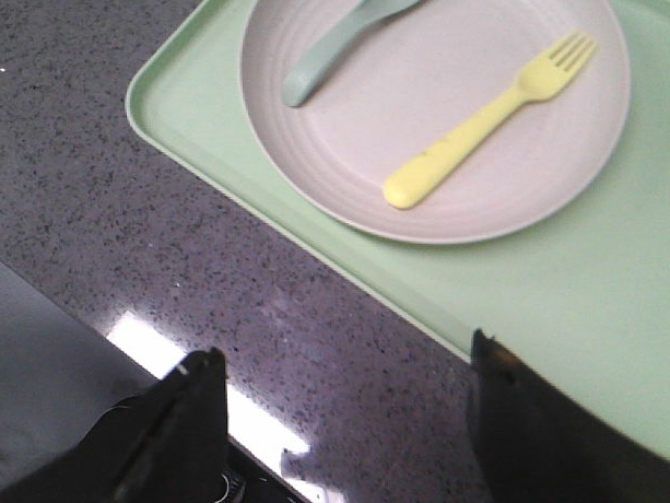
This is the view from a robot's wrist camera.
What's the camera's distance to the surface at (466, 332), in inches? Approx. 11.6 in.
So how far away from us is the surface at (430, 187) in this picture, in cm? Approx. 31.1 cm.
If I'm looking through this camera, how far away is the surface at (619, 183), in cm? Approx. 31.5 cm.
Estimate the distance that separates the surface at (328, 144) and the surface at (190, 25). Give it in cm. Approx. 12.5 cm.
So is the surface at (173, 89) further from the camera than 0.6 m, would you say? No.
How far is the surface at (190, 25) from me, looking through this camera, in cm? Approx. 35.2 cm.
